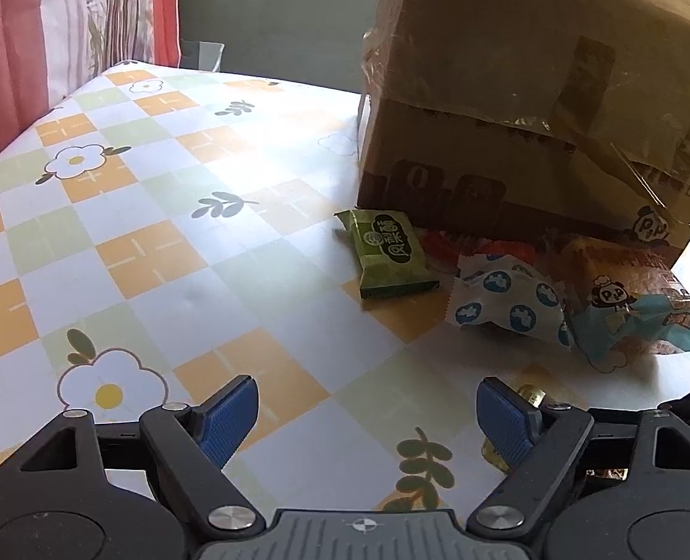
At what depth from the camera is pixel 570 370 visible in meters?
0.249

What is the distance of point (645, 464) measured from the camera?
0.064m

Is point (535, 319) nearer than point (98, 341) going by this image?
No

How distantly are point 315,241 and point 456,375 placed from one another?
0.126 m

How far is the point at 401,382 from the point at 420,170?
0.140 m

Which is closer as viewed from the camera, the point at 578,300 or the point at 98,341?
the point at 98,341

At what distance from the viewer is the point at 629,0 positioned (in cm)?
18.7

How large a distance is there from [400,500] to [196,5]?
1507mm

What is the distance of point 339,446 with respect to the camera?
19.6 centimetres

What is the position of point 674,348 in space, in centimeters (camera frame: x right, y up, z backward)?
(23.1, -4.9, -25.8)

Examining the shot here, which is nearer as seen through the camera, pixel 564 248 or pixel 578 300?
pixel 578 300

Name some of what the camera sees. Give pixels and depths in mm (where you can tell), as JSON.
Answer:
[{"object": "round table", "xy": [132, 242], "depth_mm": 267}, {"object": "teal panda packet", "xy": [637, 315], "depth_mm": 240}, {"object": "taped cardboard box", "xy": [546, 96], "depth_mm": 241}, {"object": "red packet", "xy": [520, 251]}, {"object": "green packet", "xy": [393, 255], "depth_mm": 273}]

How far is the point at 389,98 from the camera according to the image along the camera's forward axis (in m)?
0.258

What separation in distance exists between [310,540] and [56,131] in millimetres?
435

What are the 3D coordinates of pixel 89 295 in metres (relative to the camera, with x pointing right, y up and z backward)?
(-0.145, -0.009, -0.230)

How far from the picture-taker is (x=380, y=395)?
21.9 cm

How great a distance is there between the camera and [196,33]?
1.281 metres

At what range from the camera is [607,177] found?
276 millimetres
